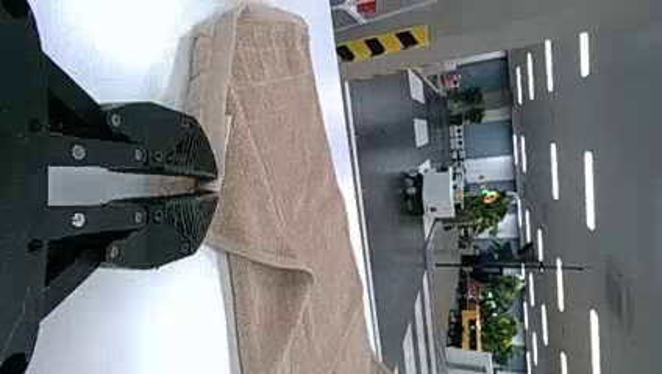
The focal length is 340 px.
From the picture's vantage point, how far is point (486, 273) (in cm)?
1217.0

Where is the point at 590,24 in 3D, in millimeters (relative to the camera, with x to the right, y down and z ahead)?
(1546, -964, 1992)

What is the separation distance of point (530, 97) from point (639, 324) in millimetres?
7139

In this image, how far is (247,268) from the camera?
0.289 m

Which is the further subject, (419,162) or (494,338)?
(494,338)

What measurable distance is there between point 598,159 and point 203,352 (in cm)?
610.3

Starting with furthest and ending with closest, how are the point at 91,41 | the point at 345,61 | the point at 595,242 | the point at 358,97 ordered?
the point at 595,242 → the point at 358,97 → the point at 345,61 → the point at 91,41

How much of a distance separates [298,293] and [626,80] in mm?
5138

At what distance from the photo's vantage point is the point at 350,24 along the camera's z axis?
1.959 m

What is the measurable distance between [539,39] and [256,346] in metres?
2.621

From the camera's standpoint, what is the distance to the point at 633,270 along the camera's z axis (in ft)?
13.229

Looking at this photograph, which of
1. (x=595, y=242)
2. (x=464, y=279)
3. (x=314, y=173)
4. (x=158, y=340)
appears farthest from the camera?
(x=464, y=279)

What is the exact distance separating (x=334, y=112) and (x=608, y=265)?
234.40 inches

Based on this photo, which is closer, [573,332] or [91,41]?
[91,41]

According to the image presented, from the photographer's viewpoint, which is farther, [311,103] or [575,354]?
[575,354]

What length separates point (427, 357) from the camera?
18.162 ft

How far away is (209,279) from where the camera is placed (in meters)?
0.272

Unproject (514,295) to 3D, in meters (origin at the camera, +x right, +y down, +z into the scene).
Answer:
(6.289, 3.776, 11.521)

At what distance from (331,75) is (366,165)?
2.940 meters

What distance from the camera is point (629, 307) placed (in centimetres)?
418.5

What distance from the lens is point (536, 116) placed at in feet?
29.341

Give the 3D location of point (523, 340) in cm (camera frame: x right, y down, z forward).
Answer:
(679.1, 547.7, 1180.9)

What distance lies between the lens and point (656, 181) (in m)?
3.406
